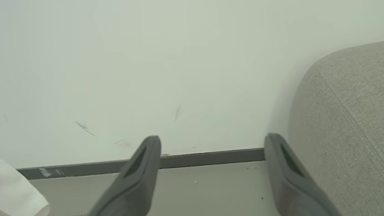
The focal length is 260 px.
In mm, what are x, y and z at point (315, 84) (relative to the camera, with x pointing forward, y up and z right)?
(410, 37, 194)

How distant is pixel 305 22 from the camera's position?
49.7cm

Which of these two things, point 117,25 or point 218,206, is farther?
point 218,206

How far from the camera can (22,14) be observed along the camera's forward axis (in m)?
0.538

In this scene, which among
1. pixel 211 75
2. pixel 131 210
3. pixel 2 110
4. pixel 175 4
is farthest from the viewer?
pixel 2 110

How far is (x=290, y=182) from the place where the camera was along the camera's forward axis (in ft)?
0.252

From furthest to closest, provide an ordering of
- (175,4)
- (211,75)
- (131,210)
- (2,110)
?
(2,110), (211,75), (175,4), (131,210)

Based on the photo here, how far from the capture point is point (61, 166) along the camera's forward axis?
2.558 ft

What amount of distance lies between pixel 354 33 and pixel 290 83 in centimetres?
14.9

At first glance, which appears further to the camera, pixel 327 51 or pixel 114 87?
pixel 114 87

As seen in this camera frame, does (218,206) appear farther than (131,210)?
Yes

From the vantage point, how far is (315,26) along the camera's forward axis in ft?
1.639

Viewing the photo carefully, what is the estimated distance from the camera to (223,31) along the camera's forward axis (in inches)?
20.60

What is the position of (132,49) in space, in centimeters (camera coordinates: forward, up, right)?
(56.0, 12.1, -12.2)

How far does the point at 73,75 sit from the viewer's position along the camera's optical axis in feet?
1.989

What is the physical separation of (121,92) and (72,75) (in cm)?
11.2

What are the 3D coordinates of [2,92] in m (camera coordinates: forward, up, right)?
(0.647, 0.039, -0.461)

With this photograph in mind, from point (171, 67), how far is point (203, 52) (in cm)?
7.7

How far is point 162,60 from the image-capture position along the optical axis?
1.870ft

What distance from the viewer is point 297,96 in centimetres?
46.8

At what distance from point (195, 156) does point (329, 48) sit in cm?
41.4

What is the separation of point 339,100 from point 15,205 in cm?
40.3

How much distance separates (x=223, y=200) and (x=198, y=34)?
1.282 ft
